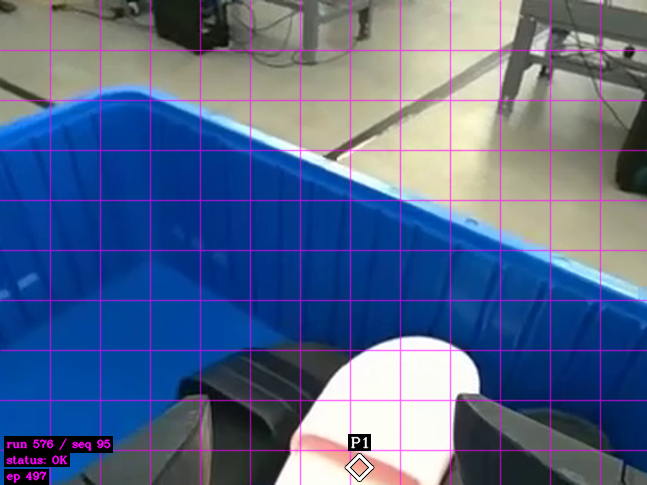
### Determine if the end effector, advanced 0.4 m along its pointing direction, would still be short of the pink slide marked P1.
No

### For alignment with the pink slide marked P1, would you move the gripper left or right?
right

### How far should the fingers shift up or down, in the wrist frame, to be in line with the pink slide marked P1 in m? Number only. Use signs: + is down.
0.164

